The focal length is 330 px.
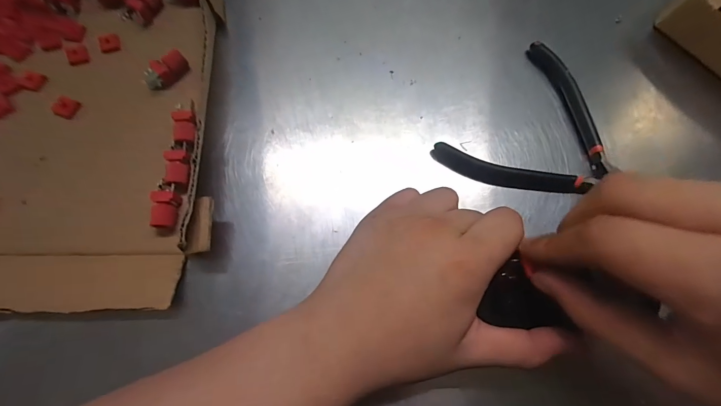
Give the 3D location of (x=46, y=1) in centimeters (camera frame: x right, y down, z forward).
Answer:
(-24.2, -15.5, 25.1)

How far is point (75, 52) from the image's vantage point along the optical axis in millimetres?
246

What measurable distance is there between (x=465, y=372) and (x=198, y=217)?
219 mm

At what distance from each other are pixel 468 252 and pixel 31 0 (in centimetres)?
36.7

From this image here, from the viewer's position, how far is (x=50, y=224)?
0.234m

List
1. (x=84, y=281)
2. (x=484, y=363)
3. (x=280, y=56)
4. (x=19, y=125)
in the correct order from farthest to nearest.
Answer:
1. (x=84, y=281)
2. (x=280, y=56)
3. (x=19, y=125)
4. (x=484, y=363)

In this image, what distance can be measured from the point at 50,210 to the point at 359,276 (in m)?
0.233

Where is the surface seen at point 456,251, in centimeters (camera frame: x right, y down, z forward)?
(4.6, 2.3, 15.7)

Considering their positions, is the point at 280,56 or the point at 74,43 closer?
the point at 74,43

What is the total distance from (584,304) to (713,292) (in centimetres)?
5.0

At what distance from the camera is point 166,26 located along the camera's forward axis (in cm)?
26.8

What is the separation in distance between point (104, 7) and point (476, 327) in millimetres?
349

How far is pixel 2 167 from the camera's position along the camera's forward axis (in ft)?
0.712

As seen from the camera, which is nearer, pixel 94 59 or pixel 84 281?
pixel 94 59

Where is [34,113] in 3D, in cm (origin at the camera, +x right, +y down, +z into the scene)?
(-23.3, -6.4, 23.2)

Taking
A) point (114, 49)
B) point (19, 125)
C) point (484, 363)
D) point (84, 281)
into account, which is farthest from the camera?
point (84, 281)

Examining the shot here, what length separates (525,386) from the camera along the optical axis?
9.31 inches

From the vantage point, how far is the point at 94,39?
252 millimetres

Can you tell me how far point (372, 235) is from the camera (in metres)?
0.179

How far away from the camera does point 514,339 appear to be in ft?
0.541

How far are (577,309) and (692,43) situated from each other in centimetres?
28.3

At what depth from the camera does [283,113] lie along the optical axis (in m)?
0.337
